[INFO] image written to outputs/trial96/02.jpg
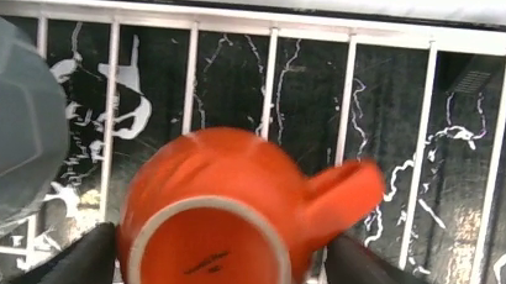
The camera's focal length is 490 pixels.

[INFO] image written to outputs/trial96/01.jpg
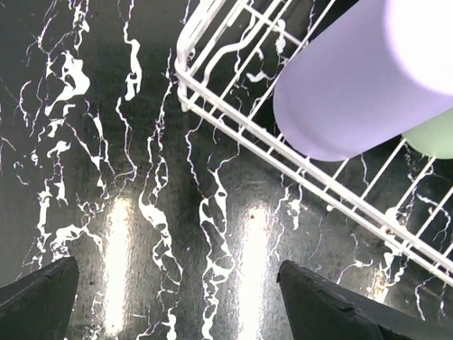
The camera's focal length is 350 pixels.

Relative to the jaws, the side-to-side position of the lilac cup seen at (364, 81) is 8.4 cm to the right.
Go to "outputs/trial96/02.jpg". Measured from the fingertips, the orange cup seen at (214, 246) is 2.1 cm away.
